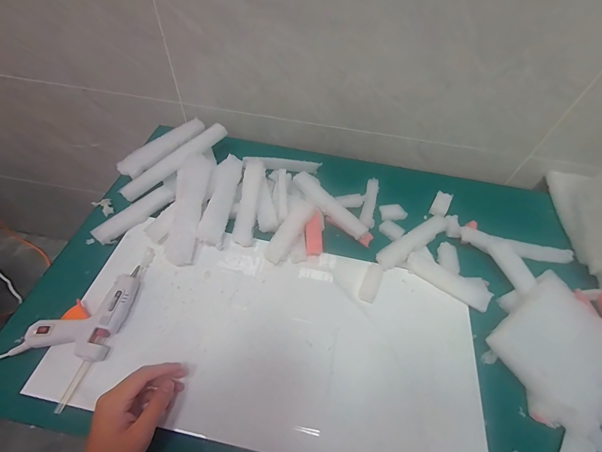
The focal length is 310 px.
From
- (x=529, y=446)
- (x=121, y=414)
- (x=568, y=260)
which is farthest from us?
(x=568, y=260)

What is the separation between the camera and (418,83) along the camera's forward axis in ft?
1.989

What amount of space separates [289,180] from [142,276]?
315 mm

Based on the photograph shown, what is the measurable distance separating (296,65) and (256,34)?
9.2 cm

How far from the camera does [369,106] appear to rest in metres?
0.670

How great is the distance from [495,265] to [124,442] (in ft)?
1.995

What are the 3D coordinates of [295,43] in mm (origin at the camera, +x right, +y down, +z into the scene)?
(-12, -356, 602)

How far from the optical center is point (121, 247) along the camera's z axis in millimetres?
531

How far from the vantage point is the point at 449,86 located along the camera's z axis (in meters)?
0.591

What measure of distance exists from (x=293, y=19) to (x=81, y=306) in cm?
60.0

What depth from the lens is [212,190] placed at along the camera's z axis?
559mm

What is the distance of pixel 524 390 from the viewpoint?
447mm

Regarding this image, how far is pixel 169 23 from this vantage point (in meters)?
0.600

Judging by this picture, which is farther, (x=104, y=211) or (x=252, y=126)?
(x=252, y=126)

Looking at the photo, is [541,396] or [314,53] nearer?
[541,396]

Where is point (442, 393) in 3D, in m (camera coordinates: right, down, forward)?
(0.195, 0.231, 0.427)

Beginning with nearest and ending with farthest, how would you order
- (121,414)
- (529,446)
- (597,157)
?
(121,414) → (529,446) → (597,157)

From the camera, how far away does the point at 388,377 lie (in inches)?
17.06

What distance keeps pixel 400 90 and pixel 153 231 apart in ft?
1.784

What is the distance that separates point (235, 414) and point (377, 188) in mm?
468

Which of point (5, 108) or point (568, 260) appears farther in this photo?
point (5, 108)

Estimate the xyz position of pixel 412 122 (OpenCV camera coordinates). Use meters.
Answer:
(0.242, -0.222, 0.666)

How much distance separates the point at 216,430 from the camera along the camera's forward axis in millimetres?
392
